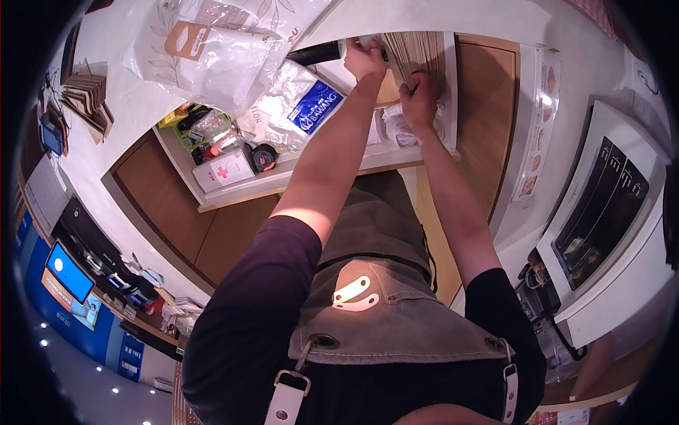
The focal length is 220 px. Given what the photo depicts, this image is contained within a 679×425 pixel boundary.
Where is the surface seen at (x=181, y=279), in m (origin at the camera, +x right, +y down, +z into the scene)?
(-0.480, 0.188, 0.470)

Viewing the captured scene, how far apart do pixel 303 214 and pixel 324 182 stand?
0.062m

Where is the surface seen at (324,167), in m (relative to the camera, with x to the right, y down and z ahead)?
(-0.031, -0.061, 0.276)

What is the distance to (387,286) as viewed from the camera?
10.43 inches

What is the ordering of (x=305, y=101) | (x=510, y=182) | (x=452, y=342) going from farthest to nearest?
(x=305, y=101) → (x=510, y=182) → (x=452, y=342)

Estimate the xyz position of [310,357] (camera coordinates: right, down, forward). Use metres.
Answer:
(-0.030, 0.110, 0.140)

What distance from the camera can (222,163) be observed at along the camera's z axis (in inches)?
23.02

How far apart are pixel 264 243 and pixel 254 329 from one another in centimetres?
8.3

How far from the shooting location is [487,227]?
1.021 ft

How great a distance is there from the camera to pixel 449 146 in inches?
21.91

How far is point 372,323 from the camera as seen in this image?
0.675ft

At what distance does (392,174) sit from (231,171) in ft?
1.647

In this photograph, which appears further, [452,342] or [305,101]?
[305,101]

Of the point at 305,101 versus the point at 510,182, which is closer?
the point at 510,182

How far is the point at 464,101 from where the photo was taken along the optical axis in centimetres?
46.0

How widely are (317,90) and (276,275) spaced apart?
467mm

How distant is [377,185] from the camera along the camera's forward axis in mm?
607

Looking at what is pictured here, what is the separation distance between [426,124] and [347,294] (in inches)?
14.37

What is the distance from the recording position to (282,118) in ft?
1.750

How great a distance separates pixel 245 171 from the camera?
0.616 metres

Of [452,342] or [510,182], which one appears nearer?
[452,342]

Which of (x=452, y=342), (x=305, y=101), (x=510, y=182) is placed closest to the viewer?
(x=452, y=342)

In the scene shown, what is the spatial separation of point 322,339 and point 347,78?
0.578 m
